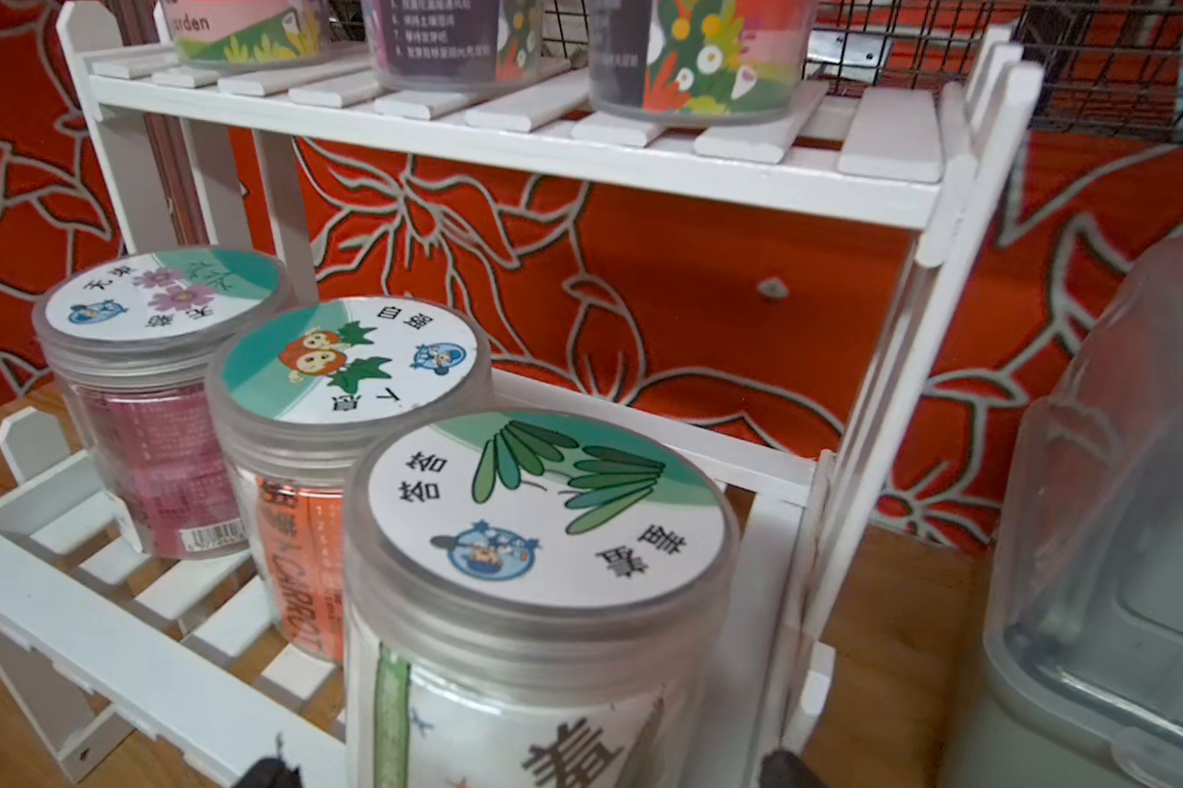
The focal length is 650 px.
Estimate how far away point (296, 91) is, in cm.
19.7
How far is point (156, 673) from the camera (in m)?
0.196
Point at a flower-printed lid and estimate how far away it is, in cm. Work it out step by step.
Location: (540, 510)
Edge pixels: (368, 500), (727, 520)
Span in pixels = √((727 − 368)² + (520 − 500)²) = 360 px
Physical span ≈ 7.3 cm
Distance from the camera = focal length × physical span / span in pixels = 650 × 7.3 / 360 = 13.2 cm
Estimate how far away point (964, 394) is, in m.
0.416
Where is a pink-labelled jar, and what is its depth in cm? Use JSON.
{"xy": [136, 321], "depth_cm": 21.1}
